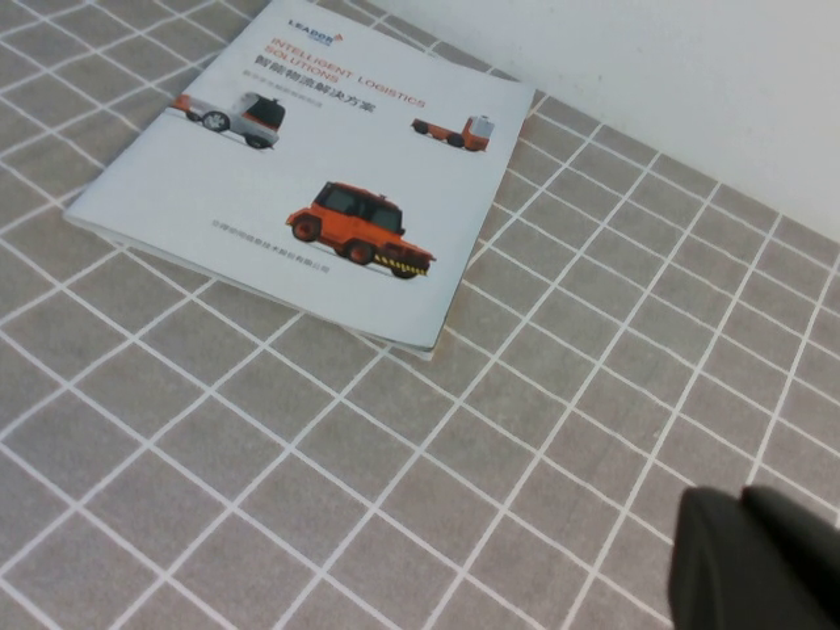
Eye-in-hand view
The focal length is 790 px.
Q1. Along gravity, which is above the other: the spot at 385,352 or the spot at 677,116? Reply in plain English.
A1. The spot at 677,116 is higher.

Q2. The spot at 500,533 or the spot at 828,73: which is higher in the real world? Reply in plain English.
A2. It's the spot at 828,73.

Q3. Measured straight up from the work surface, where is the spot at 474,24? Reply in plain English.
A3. It's 0.8 inches up.

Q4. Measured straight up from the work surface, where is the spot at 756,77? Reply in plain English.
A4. Its height is 3.1 inches.

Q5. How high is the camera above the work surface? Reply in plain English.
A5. It's 12.6 inches up.

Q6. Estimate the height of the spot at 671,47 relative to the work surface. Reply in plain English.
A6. It's 2.8 inches up.

